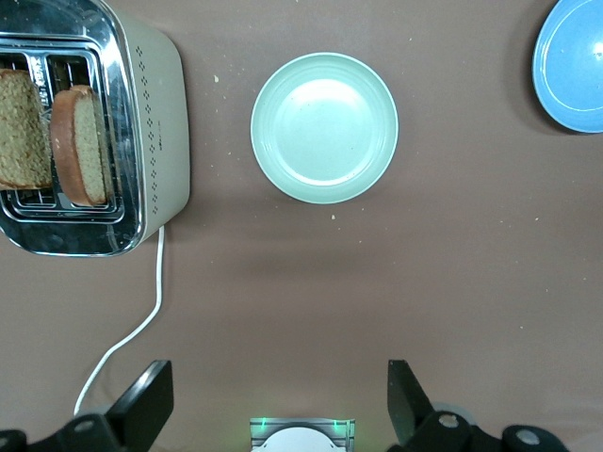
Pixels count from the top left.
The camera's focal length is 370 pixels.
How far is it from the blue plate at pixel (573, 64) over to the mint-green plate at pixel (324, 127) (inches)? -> 13 inches
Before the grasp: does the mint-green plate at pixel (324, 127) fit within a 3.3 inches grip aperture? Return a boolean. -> False
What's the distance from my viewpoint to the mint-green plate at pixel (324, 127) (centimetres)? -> 51 centimetres
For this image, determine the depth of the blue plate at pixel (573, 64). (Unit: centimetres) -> 48 centimetres
